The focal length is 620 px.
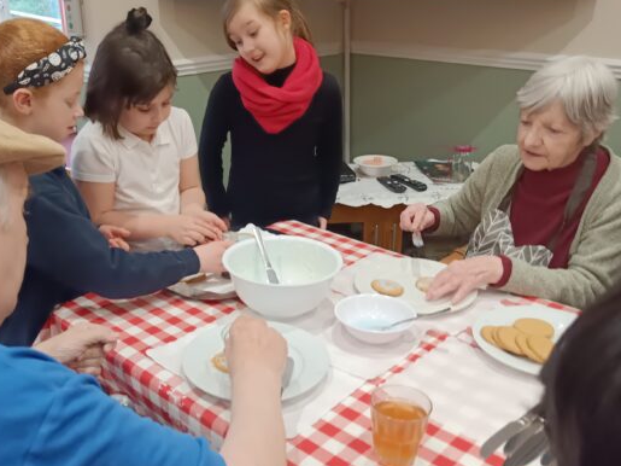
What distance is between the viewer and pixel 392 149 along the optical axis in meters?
3.83

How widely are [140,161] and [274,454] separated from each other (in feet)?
3.59

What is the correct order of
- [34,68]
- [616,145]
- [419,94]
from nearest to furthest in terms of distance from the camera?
[34,68], [616,145], [419,94]

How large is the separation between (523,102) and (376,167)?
1.48 metres

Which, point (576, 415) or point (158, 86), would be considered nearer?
point (576, 415)

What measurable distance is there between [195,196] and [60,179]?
1.94 feet

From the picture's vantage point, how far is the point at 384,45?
3.66m

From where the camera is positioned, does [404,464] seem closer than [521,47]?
Yes

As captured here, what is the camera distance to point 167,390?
103 cm

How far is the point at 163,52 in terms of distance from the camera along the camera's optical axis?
5.37ft

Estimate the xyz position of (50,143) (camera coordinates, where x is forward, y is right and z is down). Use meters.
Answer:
(0.79, -0.33, -0.11)

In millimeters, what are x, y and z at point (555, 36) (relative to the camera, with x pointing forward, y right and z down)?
(3031, 1189, -952)

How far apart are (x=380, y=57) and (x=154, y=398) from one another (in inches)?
119

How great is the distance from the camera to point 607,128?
1.55 m

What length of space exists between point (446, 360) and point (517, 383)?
4.9 inches

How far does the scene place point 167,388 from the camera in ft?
3.39

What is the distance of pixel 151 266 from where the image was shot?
1278 mm

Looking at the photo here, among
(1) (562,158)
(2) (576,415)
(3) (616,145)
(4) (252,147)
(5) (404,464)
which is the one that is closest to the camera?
(2) (576,415)

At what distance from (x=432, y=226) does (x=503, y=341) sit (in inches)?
27.7

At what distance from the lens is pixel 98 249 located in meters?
1.24

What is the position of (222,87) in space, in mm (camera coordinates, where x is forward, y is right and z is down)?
(2060, -291, -481)

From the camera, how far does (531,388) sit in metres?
1.02

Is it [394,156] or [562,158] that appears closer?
[562,158]
